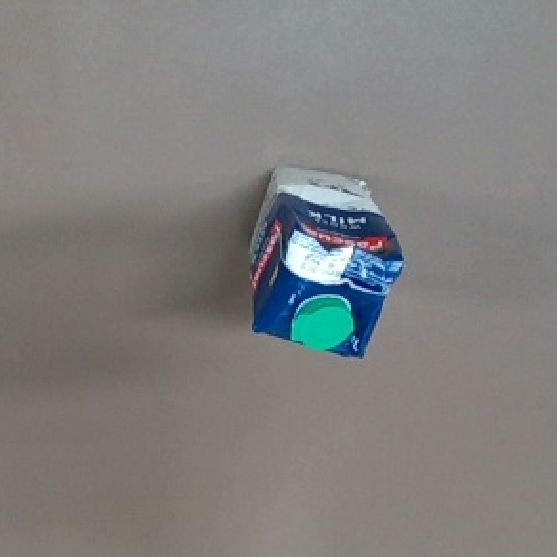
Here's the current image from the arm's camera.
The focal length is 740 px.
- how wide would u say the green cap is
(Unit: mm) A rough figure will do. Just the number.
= 34
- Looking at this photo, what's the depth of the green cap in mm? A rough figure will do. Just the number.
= 406
